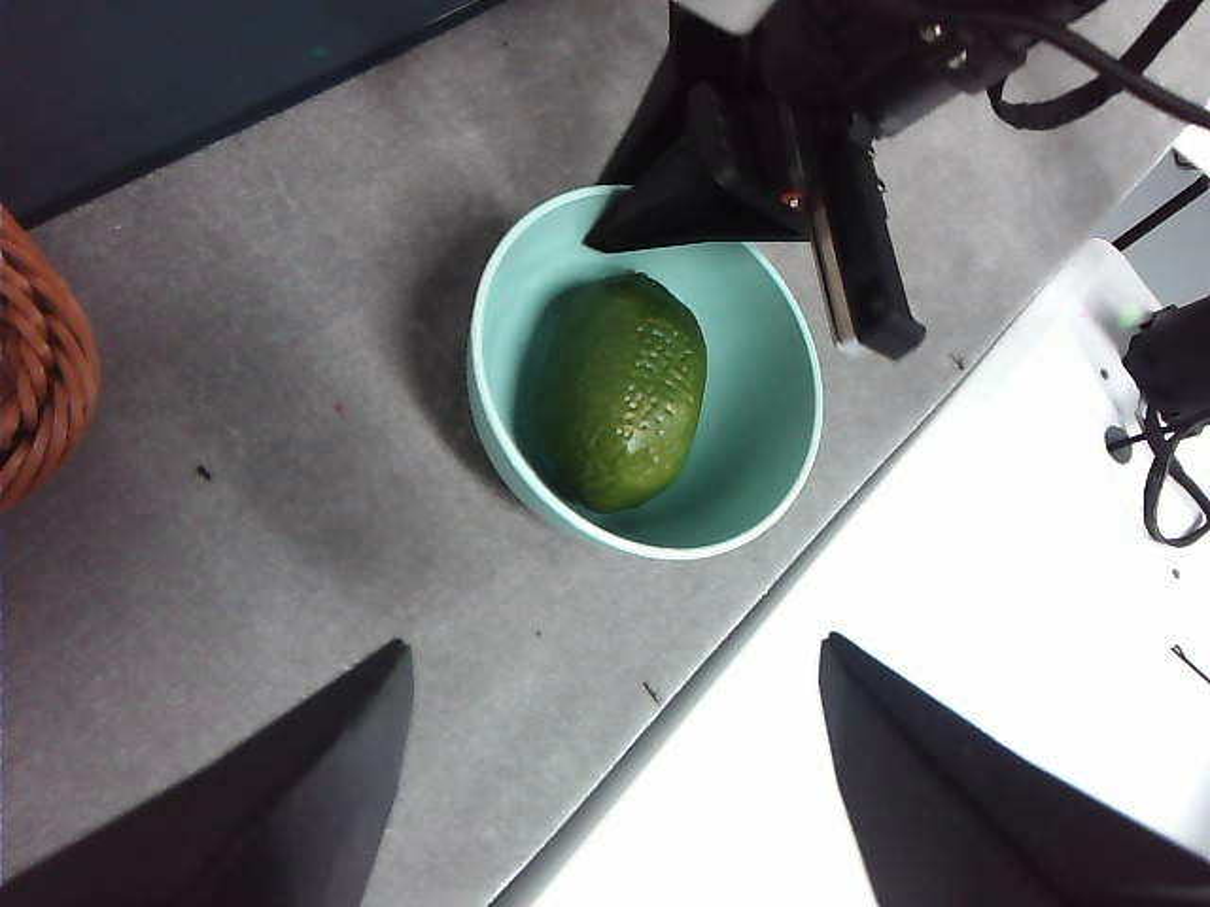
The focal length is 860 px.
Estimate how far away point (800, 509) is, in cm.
34.2
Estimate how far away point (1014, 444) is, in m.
0.41
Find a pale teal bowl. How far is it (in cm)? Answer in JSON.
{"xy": [742, 480], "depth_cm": 28.7}
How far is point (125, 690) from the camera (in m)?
0.23
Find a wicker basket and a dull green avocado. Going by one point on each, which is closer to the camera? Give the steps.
Wicker basket: at (48, 348), depth ≈ 18.5 cm
Dull green avocado: at (624, 376), depth ≈ 25.9 cm
Comparison: 18.5 < 25.9
Closer to the camera: wicker basket
